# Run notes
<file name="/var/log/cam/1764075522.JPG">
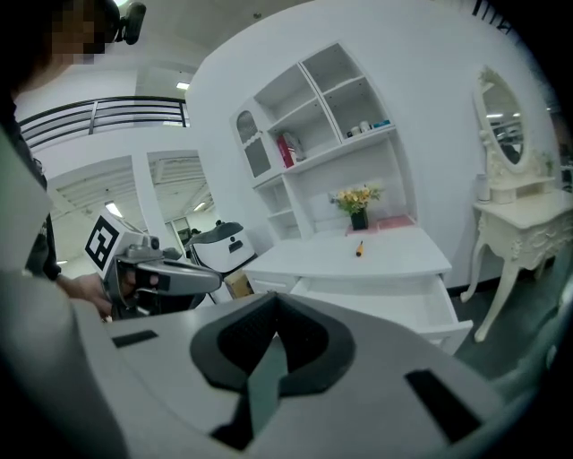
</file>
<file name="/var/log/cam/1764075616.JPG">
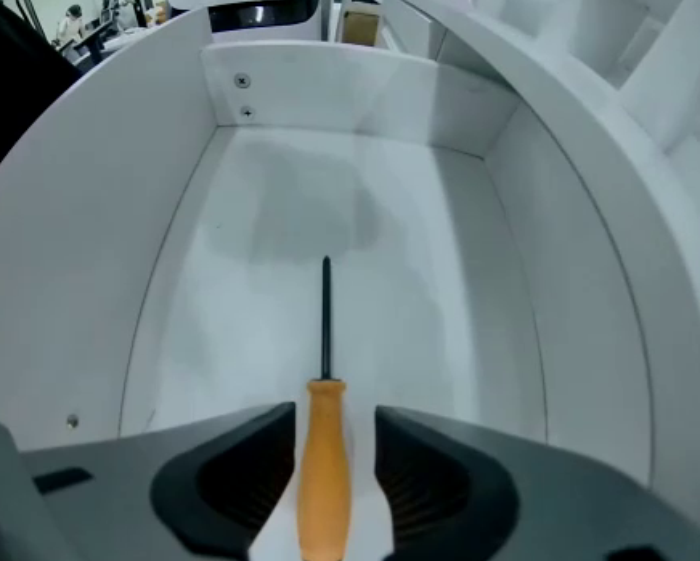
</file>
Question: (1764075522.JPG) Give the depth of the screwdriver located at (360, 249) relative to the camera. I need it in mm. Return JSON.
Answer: {"estimate_mm": 553}

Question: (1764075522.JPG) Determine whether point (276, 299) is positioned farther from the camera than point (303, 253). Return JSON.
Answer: {"estimate": false}

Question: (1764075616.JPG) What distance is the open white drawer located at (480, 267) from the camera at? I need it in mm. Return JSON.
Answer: {"estimate_mm": 176}

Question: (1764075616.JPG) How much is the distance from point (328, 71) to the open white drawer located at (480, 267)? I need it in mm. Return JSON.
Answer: {"estimate_mm": 204}

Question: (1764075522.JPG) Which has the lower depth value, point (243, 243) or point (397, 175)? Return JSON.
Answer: {"estimate": "point (397, 175)"}

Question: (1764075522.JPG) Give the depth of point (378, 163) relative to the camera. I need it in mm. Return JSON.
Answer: {"estimate_mm": 715}

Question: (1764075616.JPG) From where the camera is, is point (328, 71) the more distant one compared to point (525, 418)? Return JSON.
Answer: {"estimate": true}

